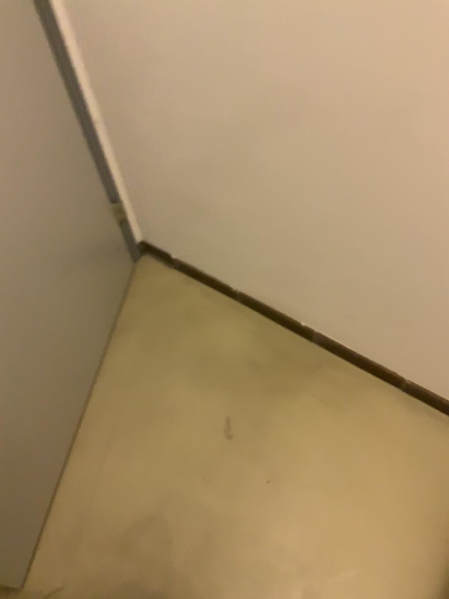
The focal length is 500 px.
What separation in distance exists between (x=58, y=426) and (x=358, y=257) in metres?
0.80

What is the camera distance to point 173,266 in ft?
5.23

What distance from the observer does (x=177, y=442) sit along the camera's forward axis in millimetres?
1287

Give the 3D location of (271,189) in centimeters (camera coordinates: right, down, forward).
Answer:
(10, -22, 105)

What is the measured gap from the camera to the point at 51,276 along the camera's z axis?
1116 millimetres

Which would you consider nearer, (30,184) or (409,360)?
(30,184)

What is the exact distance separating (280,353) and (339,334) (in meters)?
0.17

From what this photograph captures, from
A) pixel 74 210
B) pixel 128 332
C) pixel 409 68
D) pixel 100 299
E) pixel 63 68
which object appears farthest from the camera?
pixel 128 332

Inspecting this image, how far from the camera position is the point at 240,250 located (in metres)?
1.30

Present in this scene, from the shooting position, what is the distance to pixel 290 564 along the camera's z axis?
3.65ft

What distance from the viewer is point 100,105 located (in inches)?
47.0

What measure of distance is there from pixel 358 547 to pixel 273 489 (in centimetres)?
22

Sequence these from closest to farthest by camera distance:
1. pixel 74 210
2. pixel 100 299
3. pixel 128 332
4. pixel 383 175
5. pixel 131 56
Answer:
1. pixel 383 175
2. pixel 131 56
3. pixel 74 210
4. pixel 100 299
5. pixel 128 332

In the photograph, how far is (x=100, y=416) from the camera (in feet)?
4.42

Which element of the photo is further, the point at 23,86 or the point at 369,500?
the point at 369,500

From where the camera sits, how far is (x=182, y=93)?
99 cm

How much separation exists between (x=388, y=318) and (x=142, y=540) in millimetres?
759

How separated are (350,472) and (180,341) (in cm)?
58

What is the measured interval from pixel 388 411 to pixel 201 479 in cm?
50

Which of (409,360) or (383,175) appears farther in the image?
(409,360)

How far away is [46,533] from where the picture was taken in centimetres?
119

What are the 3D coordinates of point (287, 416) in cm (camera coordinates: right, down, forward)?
(17, 32, 130)

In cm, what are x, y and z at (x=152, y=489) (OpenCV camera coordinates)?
(-17, 48, 123)
